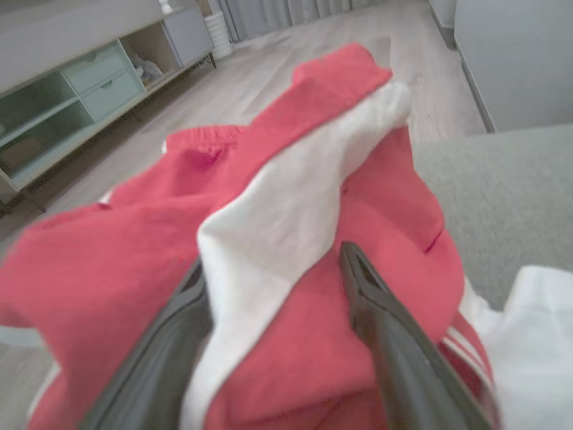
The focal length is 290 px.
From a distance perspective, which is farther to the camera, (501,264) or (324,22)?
(324,22)

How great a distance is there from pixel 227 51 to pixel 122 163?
1.827 m

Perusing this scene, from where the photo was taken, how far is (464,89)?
1088 millimetres

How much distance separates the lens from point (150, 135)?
5.626 feet

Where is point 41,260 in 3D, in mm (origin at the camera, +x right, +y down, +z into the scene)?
(-72, 13, 82)

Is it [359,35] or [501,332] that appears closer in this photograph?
[501,332]

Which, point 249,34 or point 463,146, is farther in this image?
point 249,34

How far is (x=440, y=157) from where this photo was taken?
0.239 m

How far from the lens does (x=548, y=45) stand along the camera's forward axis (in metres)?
0.460

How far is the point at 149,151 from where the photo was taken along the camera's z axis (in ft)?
4.993

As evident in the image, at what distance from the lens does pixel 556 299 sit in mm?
95

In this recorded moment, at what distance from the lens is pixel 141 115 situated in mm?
2139

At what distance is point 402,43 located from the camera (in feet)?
5.506

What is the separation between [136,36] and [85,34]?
358 mm

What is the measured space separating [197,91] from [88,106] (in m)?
0.843

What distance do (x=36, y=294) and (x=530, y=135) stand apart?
1.037ft

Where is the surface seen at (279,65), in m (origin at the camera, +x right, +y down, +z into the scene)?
(-0.048, -1.036, 2.068)
